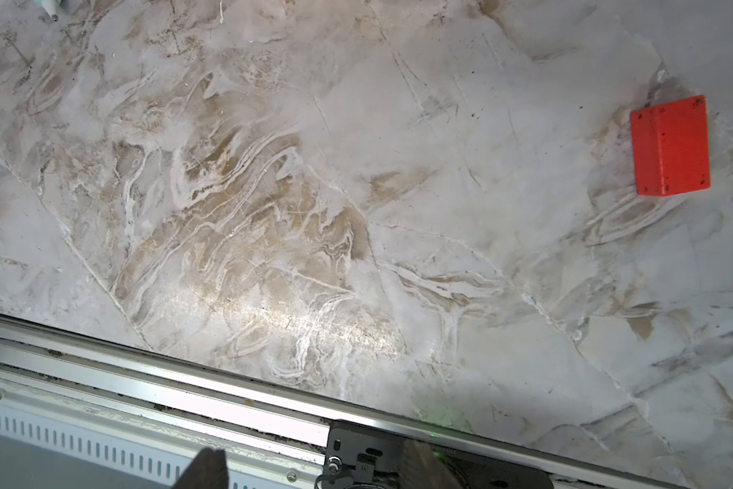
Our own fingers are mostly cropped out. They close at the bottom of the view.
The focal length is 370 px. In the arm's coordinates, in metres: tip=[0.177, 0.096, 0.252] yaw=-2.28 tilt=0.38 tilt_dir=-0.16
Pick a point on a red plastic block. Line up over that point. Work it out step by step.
Red plastic block: pixel (672, 162)
Going straight down, the gripper lands at: (374, 275)
Error right in the image ≈ 0.199 m
Error up in the image ≈ 0.088 m
Image right, in the arm's axes = (cos(yaw), sin(yaw)) = (cos(-2.28), sin(-2.28)) = (-0.651, -0.759)
Image up, in the arm's axes = (-sin(yaw), cos(yaw)) = (0.759, -0.651)
Move = error right · image right + error up · image up = 0.199 · (-0.651, -0.759) + 0.088 · (0.759, -0.651) = (-0.063, -0.208) m
Target = tip + move = (0.177, 0.096) + (-0.063, -0.208) = (0.114, -0.112) m
Length of the move = √((-0.063)² + (-0.208)²) = 0.217 m
Lined up before moving (within 0.02 m)? 0.217 ≥ 0.02, so no
